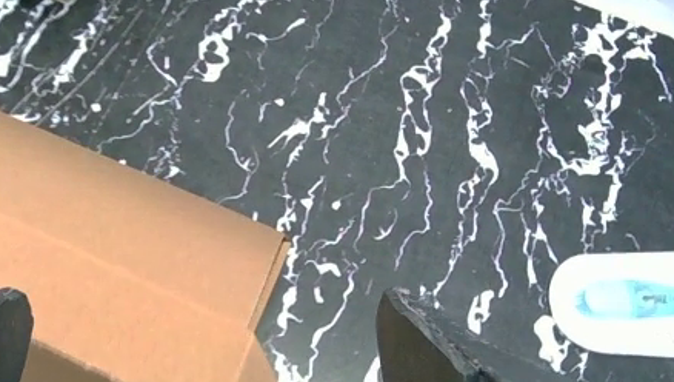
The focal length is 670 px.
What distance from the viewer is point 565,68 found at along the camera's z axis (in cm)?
57.3

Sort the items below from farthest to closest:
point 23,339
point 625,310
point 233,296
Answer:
point 625,310 > point 233,296 > point 23,339

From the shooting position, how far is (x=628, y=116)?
567mm

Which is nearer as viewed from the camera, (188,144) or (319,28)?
(188,144)

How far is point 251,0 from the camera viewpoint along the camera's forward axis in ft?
1.76

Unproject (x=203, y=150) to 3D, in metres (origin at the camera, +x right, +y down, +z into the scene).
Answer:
(-0.097, -0.030, 0.478)

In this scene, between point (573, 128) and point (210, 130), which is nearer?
point (210, 130)

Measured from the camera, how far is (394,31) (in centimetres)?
55.3

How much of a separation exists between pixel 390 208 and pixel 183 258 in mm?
248

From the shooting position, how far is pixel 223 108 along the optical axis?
0.49 meters

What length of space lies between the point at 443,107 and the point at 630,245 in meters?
0.17

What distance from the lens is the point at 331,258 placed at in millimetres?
468

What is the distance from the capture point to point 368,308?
0.46 meters

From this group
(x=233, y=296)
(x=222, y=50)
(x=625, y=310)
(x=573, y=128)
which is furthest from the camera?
(x=573, y=128)

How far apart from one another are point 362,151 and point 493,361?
1.330ft

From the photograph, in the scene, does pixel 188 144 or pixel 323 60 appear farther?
pixel 323 60

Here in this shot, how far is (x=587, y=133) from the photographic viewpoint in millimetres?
553

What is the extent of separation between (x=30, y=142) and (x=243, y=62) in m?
0.19

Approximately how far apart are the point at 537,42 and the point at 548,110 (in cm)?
6.2

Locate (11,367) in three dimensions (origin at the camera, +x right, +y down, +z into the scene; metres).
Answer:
(-0.067, 0.036, 0.127)

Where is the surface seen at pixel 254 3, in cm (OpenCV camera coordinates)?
(-6.7, -14.9, 53.6)

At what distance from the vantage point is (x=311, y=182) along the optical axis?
487mm

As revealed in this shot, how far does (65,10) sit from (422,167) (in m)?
0.30
